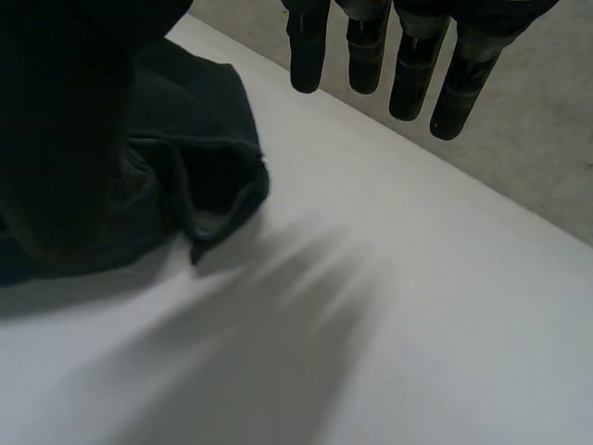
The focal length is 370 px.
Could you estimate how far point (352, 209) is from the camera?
1.157 feet

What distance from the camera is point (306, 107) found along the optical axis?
59.5 cm

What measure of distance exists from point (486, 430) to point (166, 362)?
177 mm

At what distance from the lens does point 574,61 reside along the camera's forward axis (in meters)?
0.542

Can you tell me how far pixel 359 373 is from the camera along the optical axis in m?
0.198

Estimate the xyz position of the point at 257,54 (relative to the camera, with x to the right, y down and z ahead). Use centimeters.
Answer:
(-8.0, -36.4, 80.1)

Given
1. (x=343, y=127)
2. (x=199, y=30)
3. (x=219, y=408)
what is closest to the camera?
(x=219, y=408)

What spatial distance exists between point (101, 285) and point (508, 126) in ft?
2.150

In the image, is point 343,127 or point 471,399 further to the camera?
point 343,127

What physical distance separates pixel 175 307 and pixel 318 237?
0.440ft

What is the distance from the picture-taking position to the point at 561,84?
55.8 centimetres

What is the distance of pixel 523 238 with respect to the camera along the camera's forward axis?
49.0 centimetres

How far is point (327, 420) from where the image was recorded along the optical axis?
0.554 feet

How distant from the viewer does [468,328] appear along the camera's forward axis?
0.887 ft

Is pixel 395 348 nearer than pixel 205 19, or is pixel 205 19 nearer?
pixel 395 348

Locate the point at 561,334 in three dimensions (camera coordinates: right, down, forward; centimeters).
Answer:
(23.7, 10.1, 31.9)

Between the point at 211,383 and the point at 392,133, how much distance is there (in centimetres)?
61.5
